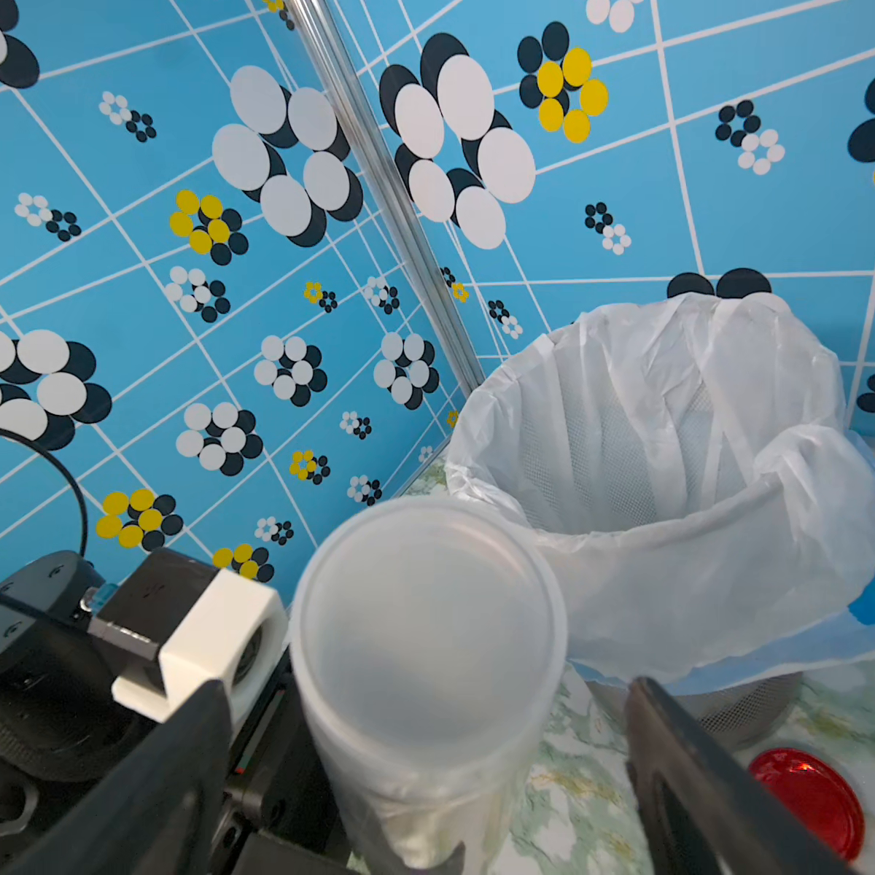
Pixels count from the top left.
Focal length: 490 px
How far left/right must the TCP travel to sit in line with the white bag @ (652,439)?
A. left 21.1 cm
B. right 21.1 cm
B. right 21.1 cm
I need the approach-axis distance from the fingertips to the white bag.
A. 33.0 cm
B. 59.0 cm
A. 33.0 cm
